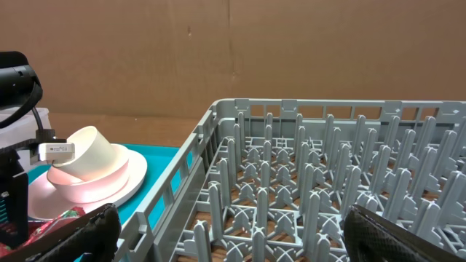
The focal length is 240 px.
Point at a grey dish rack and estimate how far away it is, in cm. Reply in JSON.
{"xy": [264, 195], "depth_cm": 25.7}
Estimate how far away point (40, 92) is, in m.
0.302
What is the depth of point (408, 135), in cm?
35.6
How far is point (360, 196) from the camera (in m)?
0.312
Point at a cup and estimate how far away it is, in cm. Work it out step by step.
Pixel: (95, 151)
Edges: (75, 176), (100, 134)
Span in the image = √((100 − 75)² + (176 − 134)²) = 49 px
Actual span ≈ 6.9 cm
Distance = focal length × actual span ÷ span in the image = 240 × 6.9 ÷ 49 = 33.8 cm
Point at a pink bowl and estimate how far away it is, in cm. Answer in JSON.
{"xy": [80, 191], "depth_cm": 33.9}
